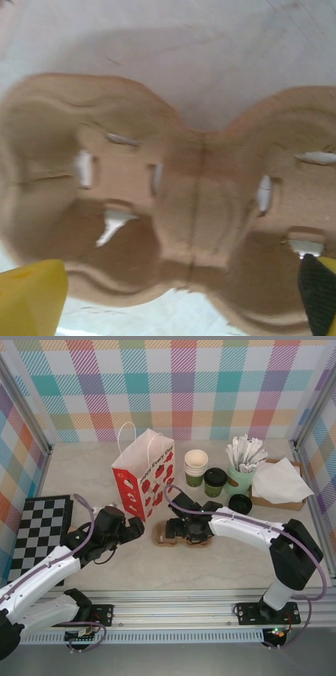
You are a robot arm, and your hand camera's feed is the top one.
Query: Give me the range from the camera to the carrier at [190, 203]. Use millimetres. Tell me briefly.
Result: From the viewpoint of this photo, the carrier at [190, 203] is 113 mm away.
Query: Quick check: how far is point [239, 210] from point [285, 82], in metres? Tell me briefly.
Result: As the crow flies, point [239, 210] to point [285, 82] is 0.072 m.
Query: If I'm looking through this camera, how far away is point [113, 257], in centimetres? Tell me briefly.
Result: Measured from the camera, point [113, 257] is 14.3 cm away.
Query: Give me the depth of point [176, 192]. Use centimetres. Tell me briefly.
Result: Point [176, 192] appears at a camera distance of 11.4 cm.
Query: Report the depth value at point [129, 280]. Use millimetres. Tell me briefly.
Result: Point [129, 280] lies at roughly 131 mm from the camera.
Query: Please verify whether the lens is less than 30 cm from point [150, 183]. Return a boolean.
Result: true
